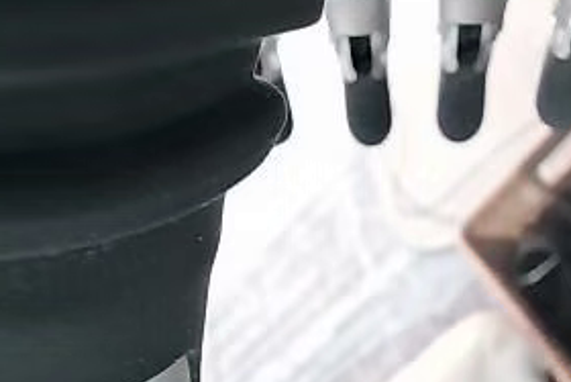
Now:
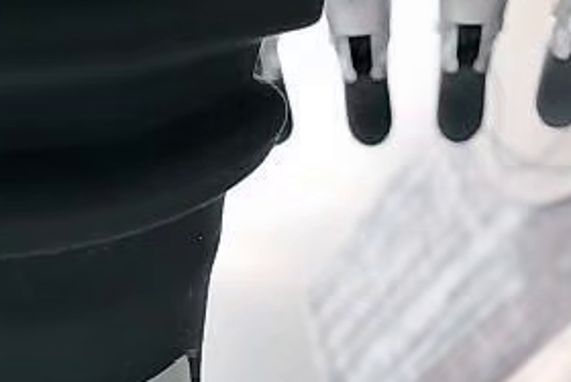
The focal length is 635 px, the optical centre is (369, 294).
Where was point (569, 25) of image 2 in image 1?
on the gripper
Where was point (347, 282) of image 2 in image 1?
[245, 306]
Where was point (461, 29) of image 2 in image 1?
on the gripper
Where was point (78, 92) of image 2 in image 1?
on the gripper
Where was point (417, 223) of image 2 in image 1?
[316, 256]
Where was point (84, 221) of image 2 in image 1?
on the gripper
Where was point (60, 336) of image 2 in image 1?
on the gripper
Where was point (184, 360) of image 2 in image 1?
on the gripper
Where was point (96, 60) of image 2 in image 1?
on the gripper
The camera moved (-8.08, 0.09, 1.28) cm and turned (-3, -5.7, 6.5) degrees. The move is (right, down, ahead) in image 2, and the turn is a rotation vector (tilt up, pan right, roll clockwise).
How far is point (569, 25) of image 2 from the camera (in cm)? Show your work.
Match in image 1: it moves with the camera, so can't triangulate
Depth ≈ 15.4 cm
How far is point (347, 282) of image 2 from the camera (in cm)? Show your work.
Match in image 1: (245, 306)
Lens distortion: small
With the camera's turn undone = (245, 306) rotated by (3, 5.7, -6.5) degrees = (310, 283)
Shift in x = 310 - 347 = -37 px
Pixels from centre = 310 - 369 = -59 px
Depth = (focal length × move right - pixels from centre × move ahead) / shift = (635 × (-8.08) - (-59) × 1.28) / (-37) = (-5130.8 - (-75.52)) / (-37) = -5055.28 / (-37) = 136.6 cm
